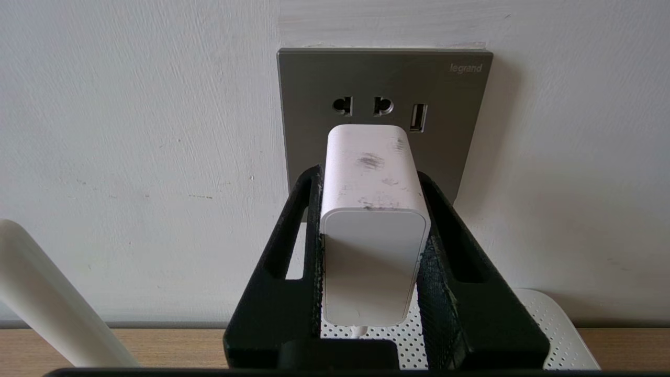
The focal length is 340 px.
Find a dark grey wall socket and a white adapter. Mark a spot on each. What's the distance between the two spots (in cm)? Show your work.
Dark grey wall socket: at (445, 105), depth ~ 14.5 cm
White adapter: at (373, 210), depth ~ 8.8 cm
Gap across the image ~ 5.6 cm
Depth gap = 14.5 - 8.8 = 5.7 cm
Total distance = sqrt(gap across the image**2 + depth gap**2) = sqrt(5.6**2 + 5.7**2) = 8.0 cm
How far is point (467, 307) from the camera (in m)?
0.069
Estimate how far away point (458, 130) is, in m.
0.151
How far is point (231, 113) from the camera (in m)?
0.152
